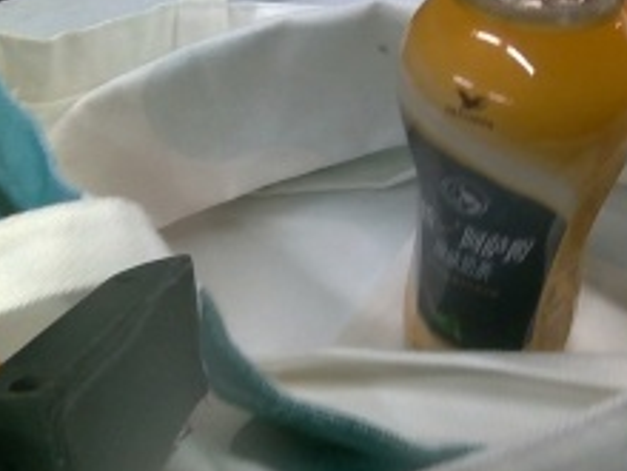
The z-distance from the camera to the bottle located at <525, 147> is 122mm.
The z-distance from the camera to the point at <599, 298> is 229mm.
The z-distance from the camera to the point at <95, 147> is 230mm.
The z-distance from the camera to the point at <346, 261> is 259mm.
The z-distance from the camera to the point at <317, 443> is 141mm.
The z-distance from the camera to the point at <531, 61> is 115mm.
The estimated depth of the point at <277, 104> from the camera is 238mm.
